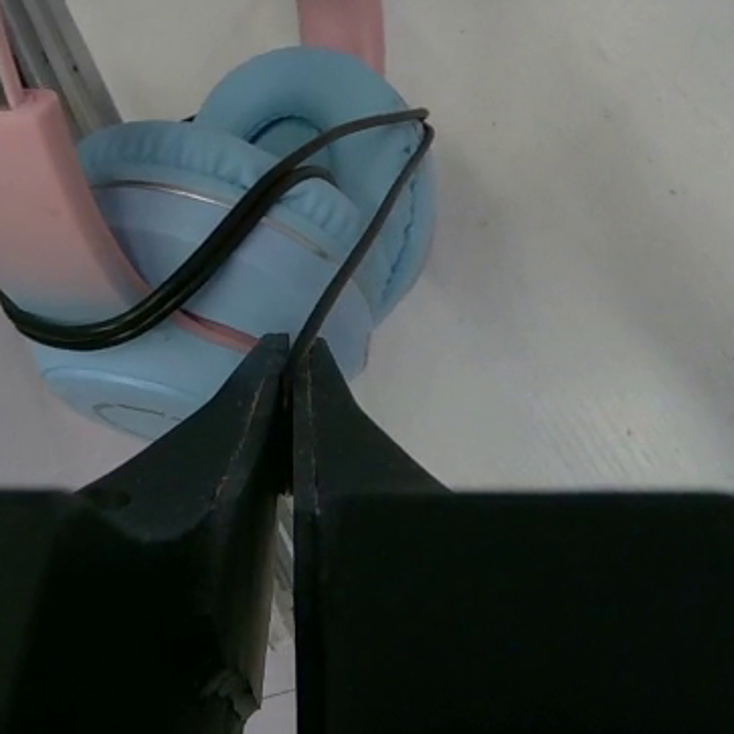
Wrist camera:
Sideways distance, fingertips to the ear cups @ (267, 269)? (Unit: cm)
left: 0.6 cm
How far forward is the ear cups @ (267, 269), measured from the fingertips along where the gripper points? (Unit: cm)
1.6 cm
